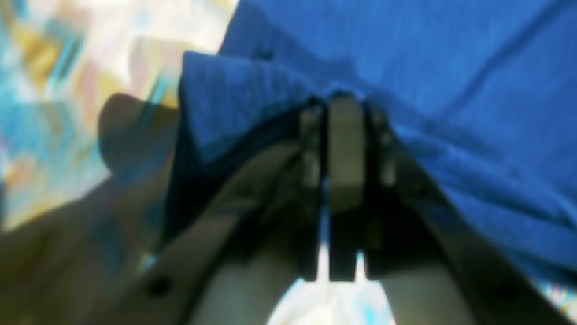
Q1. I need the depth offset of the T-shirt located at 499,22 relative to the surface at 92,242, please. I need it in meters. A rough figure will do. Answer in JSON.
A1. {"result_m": 0.08}

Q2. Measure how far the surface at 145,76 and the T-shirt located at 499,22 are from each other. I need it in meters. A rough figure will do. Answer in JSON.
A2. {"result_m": 0.21}

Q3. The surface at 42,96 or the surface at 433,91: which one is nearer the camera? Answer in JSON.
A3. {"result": "surface at 42,96"}

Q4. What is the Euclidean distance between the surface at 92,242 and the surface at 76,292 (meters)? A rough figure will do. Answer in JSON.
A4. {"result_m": 0.02}

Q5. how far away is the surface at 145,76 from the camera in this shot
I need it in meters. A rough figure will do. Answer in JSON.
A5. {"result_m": 0.18}

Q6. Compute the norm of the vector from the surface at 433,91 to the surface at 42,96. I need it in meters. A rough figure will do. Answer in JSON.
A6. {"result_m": 0.19}

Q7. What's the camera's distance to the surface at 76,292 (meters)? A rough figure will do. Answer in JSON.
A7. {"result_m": 0.17}

